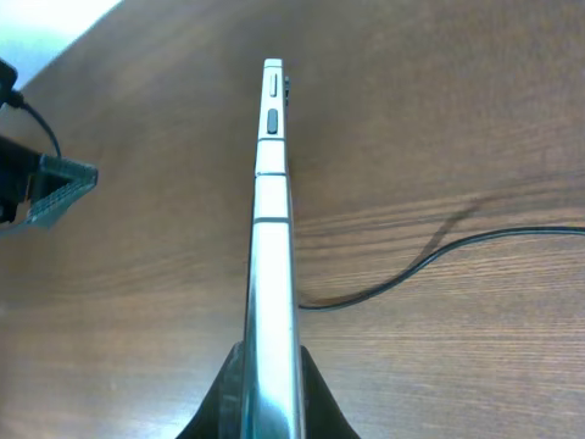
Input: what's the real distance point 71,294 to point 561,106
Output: About 65.5 centimetres.
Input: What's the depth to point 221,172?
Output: Close to 43.9 centimetres.
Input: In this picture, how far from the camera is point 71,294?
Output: Looks like 60.7 centimetres.
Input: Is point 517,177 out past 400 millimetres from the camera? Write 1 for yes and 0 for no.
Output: 0
